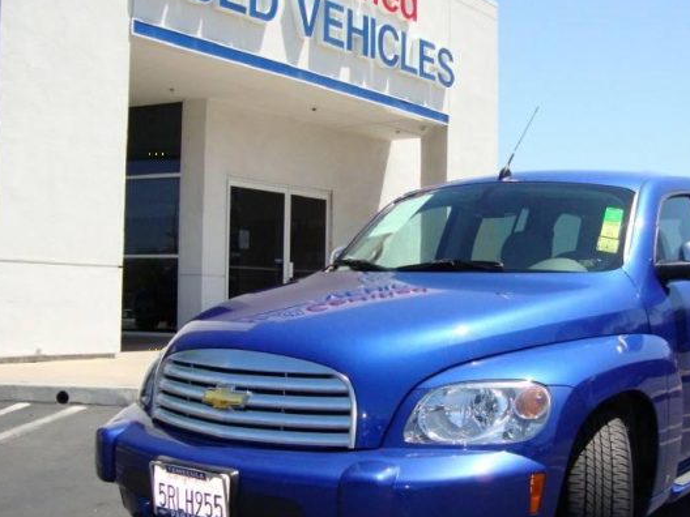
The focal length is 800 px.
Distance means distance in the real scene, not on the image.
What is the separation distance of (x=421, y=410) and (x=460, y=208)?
1.83 meters

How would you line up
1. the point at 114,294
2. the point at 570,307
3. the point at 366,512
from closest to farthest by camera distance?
the point at 366,512 < the point at 570,307 < the point at 114,294

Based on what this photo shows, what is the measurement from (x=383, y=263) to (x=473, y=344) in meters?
1.41

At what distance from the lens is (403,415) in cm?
251

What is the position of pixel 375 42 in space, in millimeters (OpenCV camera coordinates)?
(539, -3707, 13913)

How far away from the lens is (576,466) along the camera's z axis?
2647 millimetres

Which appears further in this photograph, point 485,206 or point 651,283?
point 485,206

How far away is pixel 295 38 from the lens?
1264cm

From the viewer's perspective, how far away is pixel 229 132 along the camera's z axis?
567 inches

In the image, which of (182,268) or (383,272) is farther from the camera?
(182,268)

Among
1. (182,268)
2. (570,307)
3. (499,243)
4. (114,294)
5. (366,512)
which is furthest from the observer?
(182,268)

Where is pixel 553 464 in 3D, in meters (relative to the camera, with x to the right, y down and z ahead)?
(0.66, 0.65, 2.49)

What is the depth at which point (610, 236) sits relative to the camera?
3.51 m

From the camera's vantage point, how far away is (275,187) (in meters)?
15.3

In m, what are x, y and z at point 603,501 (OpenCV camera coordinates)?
(0.87, 0.83, 2.64)

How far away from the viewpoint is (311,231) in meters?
16.0

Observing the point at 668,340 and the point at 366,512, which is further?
the point at 668,340

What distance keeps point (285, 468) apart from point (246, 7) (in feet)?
33.9

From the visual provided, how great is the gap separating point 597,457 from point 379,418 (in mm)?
796

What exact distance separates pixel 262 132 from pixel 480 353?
12.8 metres

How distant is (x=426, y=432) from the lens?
249 cm

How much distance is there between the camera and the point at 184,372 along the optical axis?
3.04 m

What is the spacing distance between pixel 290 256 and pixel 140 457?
498 inches
